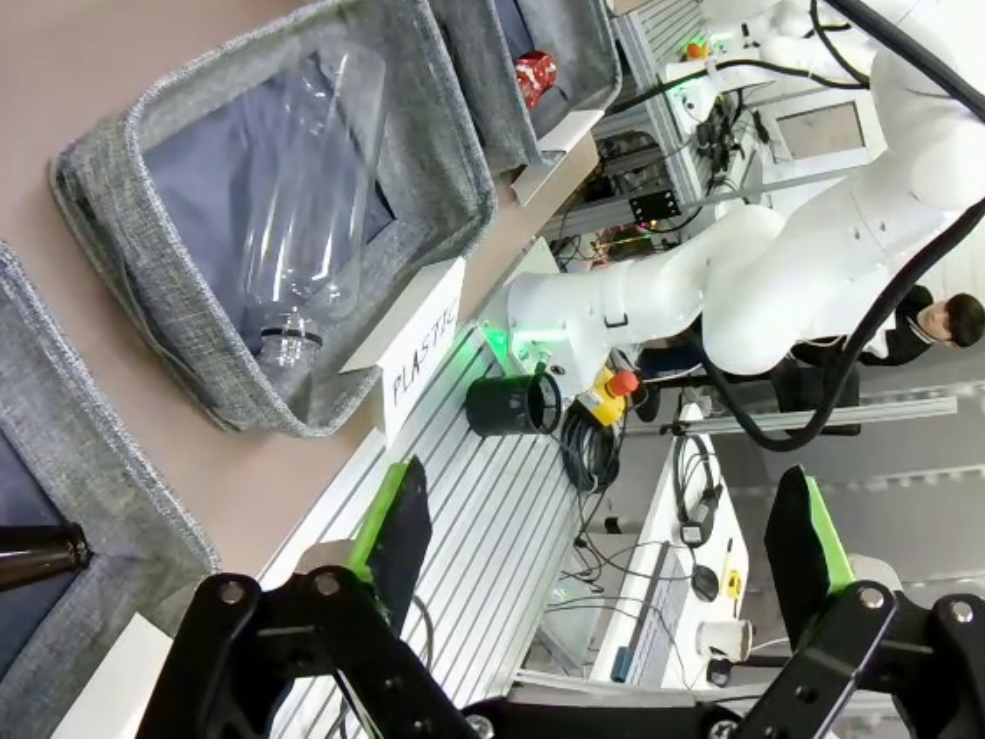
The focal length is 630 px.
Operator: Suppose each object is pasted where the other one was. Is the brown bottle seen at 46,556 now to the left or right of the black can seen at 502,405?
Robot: Right.
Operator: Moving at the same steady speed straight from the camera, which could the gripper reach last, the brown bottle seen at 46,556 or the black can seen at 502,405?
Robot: The black can.
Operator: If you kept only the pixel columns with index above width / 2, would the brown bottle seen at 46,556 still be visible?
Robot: No.
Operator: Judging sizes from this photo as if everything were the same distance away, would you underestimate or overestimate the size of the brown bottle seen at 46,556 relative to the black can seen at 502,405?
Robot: Overestimate.
